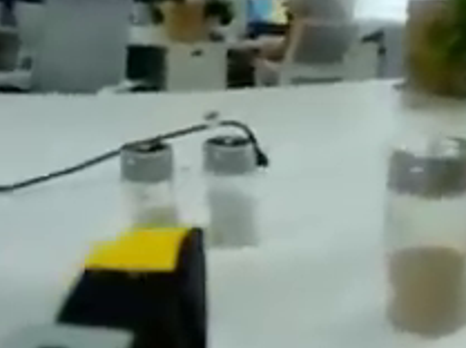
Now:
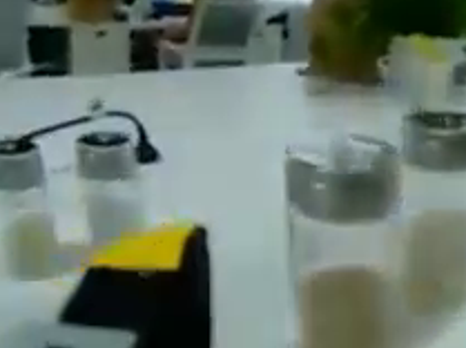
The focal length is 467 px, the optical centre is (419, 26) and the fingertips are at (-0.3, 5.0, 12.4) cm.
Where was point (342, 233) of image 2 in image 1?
[430, 218]
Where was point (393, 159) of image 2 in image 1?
out of view
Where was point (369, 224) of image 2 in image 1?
[454, 203]
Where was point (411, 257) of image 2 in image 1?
out of view
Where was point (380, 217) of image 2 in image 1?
[463, 198]
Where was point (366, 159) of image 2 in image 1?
[455, 151]
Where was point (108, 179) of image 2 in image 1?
[231, 175]
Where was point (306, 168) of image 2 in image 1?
[409, 157]
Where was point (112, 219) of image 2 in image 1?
[231, 209]
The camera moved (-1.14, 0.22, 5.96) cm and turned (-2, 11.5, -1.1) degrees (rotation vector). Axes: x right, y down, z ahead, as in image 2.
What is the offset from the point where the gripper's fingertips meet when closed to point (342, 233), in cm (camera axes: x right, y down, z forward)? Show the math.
Same point in image 1: (430, 218)
Lens distortion: too large to triangulate
Depth by eye ≈ 19.2 cm
Right of the camera ≈ -3.4 cm
Down from the camera ≈ 9.2 cm
Offset = (right, down, depth) − fingertips = (-3.4, 9.2, 19.2) − (-0.3, 5.0, 12.4) = (-3.1, 4.2, 6.8) cm
Between the fingers? no
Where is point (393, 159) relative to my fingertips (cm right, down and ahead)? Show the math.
Same point in image 1: out of view, so can't triangulate
Depth by eye ≈ 21.0 cm
Right of the camera ≈ -1.2 cm
Down from the camera ≈ 6.2 cm
Offset = (right, down, depth) − fingertips = (-1.2, 6.2, 21.0) − (-0.3, 5.0, 12.4) = (-0.9, 1.2, 8.6) cm
Between the fingers? no
